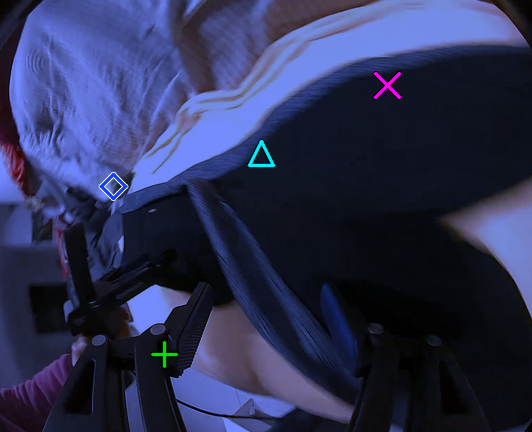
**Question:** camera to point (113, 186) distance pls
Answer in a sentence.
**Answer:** The estimated depth of point (113, 186) from the camera is 21 inches.

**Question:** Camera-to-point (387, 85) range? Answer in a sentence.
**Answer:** Point (387, 85) is at a depth of 5 inches.

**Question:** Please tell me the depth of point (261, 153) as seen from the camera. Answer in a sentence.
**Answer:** Along the camera's viewing axis, point (261, 153) is 8 inches out.

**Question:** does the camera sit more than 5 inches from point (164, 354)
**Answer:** No

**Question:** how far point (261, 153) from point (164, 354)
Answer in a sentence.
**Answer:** The estimated distance from point (164, 354) to point (261, 153) is 8 inches.

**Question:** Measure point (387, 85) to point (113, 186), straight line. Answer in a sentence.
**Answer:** distance from point (387, 85) to point (113, 186) is roughly 27 inches

